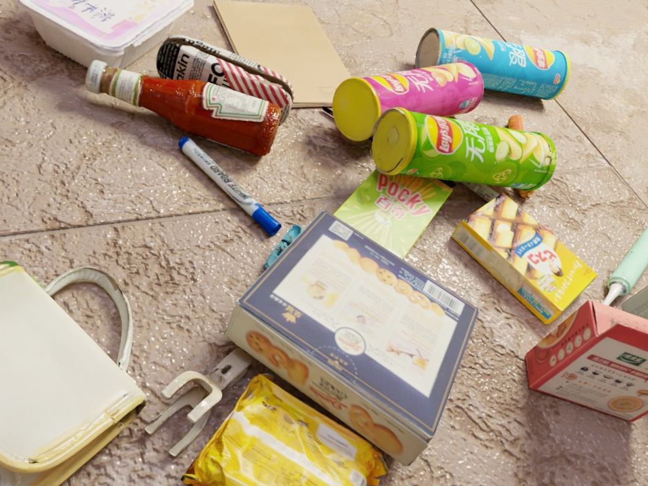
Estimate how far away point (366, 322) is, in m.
0.520
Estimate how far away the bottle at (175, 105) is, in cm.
66.4
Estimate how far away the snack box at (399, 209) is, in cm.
67.6
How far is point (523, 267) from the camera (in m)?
0.668
